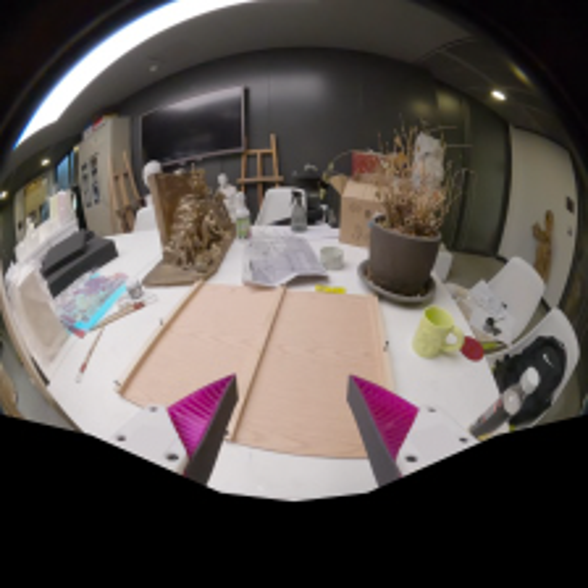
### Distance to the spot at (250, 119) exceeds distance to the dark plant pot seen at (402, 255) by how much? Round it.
1.45 metres

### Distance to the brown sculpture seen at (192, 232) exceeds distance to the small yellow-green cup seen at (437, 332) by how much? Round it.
0.35 metres

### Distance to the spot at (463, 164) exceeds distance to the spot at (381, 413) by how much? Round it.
2.03 metres

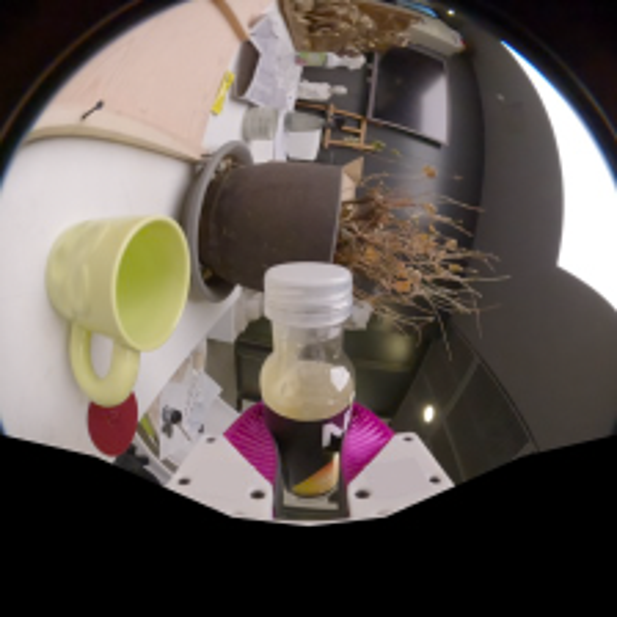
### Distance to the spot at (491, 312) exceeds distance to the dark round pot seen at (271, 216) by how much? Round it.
1.59 metres

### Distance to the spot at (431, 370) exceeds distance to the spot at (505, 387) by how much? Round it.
1.39 metres

